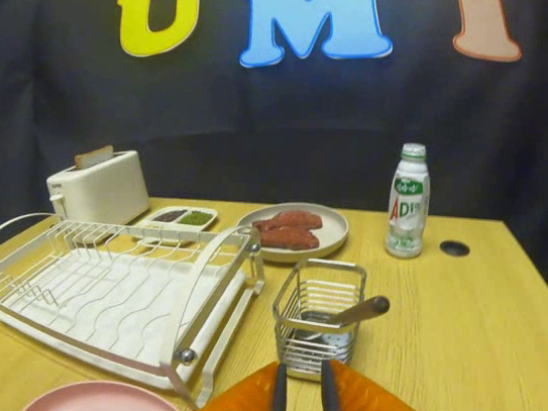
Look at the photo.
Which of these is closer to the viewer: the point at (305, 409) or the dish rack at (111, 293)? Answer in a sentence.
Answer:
That's the point at (305, 409).
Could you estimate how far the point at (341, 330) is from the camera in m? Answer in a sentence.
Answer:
The point at (341, 330) sits about 0.226 m away.
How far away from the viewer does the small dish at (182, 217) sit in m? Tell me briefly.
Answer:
Close to 0.693 m.
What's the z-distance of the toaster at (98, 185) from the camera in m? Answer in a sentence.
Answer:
Its depth is about 0.597 m.
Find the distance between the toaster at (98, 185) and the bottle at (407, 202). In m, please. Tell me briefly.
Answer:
Approximately 0.565 m.
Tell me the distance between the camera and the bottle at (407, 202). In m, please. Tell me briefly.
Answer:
Around 0.454 m.
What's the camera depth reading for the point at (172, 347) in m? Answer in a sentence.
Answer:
It's about 0.218 m away.
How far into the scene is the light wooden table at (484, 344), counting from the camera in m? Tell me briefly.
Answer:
Around 0.278 m.
